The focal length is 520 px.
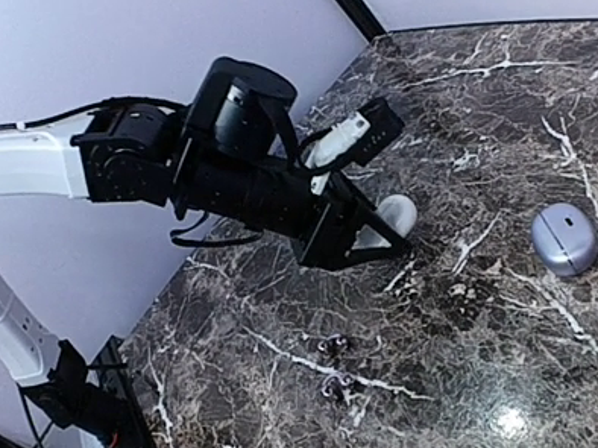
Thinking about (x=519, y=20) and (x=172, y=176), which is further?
(x=519, y=20)

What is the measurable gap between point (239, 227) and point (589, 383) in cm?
55.4

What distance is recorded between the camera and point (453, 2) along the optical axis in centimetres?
72.1

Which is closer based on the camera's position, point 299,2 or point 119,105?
point 119,105

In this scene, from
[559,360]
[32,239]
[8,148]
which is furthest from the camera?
[32,239]

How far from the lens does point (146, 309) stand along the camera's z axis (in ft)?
2.787

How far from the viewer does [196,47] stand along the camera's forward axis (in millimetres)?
808

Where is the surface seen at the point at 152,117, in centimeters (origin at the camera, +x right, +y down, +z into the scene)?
(-11.8, -8.5, 40.3)

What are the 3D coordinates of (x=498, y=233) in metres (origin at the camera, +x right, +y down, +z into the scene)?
(0.172, 0.007, 0.427)

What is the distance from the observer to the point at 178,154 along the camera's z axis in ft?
1.265

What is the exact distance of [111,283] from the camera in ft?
2.662

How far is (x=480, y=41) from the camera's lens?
2.124 feet

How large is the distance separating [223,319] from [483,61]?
46.3cm

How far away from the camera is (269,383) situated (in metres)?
0.506

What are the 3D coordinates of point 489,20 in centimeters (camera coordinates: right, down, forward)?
(27.6, -30.5, 69.5)

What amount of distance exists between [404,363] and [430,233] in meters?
0.138

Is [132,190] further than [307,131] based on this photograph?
No

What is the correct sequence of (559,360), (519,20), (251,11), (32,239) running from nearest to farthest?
(559,360) < (519,20) < (32,239) < (251,11)

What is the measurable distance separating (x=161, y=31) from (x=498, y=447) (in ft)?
2.436

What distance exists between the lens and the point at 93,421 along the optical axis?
60.0 cm

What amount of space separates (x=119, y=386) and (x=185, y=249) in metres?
0.255

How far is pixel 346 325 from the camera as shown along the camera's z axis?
0.483 metres

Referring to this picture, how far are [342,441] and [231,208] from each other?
0.210 m
